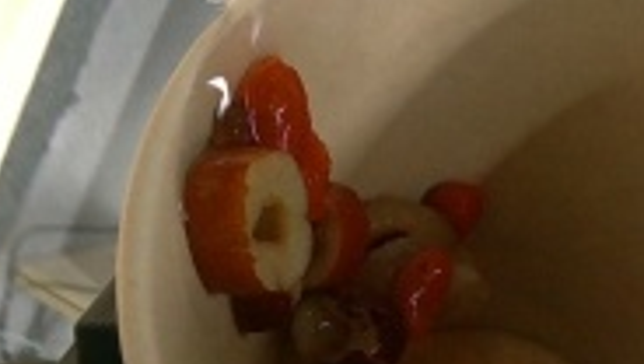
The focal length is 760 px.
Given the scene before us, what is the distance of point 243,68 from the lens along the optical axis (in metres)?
0.09

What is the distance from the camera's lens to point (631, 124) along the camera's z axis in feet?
0.34

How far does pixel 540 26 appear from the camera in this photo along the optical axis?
0.331 ft

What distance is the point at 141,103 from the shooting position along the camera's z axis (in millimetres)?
1790

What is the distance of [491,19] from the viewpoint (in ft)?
0.33

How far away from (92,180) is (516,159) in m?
1.72

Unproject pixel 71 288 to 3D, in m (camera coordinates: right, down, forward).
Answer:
(-0.525, 0.228, 1.679)

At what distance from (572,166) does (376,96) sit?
3.5cm

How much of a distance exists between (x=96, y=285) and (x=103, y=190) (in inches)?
9.25

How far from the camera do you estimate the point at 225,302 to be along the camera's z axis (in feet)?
0.30

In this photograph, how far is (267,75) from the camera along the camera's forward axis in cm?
8.9

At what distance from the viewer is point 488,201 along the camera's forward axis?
13.7 centimetres

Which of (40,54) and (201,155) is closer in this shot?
(201,155)

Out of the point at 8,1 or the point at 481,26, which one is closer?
the point at 481,26

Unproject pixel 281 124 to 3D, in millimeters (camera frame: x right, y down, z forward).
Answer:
(-4, -7, 90)

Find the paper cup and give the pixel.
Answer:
(575, 299)

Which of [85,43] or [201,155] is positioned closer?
[201,155]

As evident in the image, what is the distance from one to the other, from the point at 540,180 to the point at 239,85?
6.1cm
